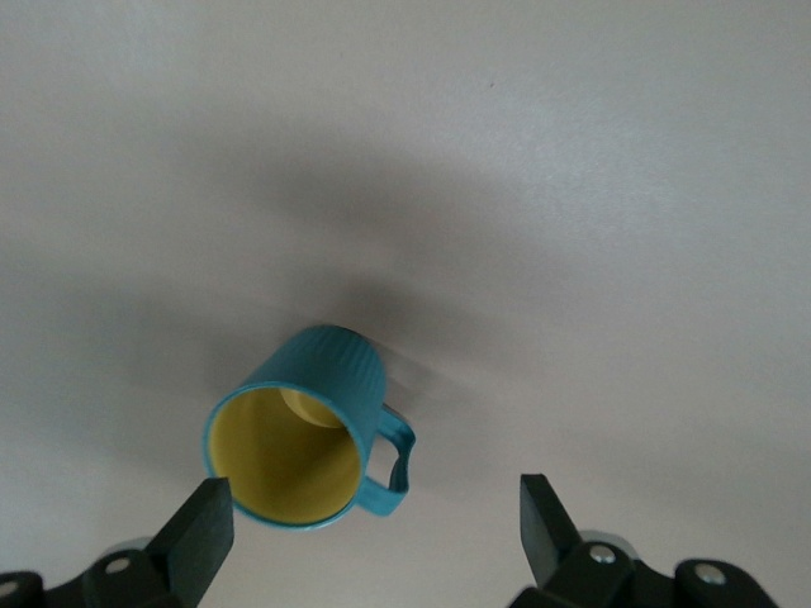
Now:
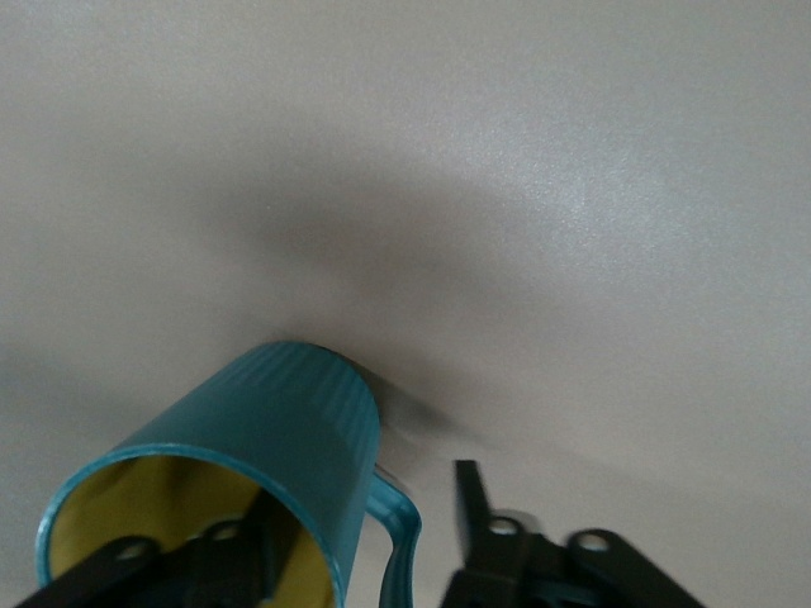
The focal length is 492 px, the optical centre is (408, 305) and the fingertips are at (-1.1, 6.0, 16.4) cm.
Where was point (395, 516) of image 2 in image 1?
[399, 435]
